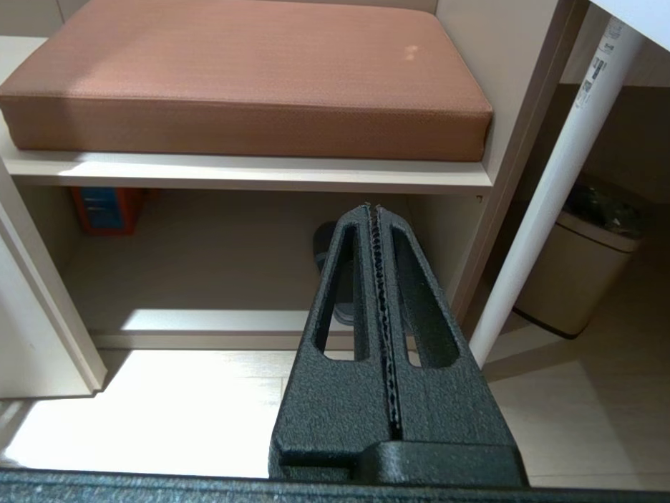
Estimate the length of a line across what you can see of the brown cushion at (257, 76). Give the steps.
Real size ≈ 66.2 cm
Endpoints: (16, 70), (475, 82)
Size in the image = sqrt((475 - 16)^2 + (82 - 70)^2) = 459 px
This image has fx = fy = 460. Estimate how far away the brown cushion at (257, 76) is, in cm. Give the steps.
Depth = focal length * real size / size in the image = 460 * 66.2 / 459 = 66.3 cm
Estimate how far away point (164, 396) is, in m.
0.848
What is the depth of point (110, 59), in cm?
67.7
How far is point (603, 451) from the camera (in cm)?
81.0
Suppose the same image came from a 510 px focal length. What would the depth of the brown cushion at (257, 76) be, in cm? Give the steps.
Depth = focal length * real size / size in the image = 510 * 66.2 / 459 = 73.6 cm
